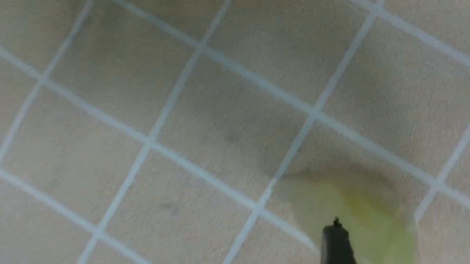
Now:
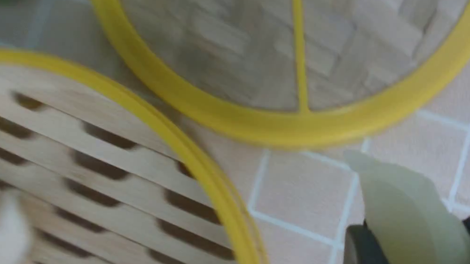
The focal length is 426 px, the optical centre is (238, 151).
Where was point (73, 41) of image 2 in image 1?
out of view
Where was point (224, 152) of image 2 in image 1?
out of view
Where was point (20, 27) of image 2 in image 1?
out of view
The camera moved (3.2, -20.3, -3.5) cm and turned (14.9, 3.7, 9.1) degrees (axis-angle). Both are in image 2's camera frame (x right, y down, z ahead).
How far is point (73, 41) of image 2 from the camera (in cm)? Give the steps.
Match in image 1: out of view, so can't triangulate
Depth by eye ≈ 26.6 cm
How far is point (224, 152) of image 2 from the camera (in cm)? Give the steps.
Match in image 1: out of view, so can't triangulate
Depth by eye ≈ 25.4 cm
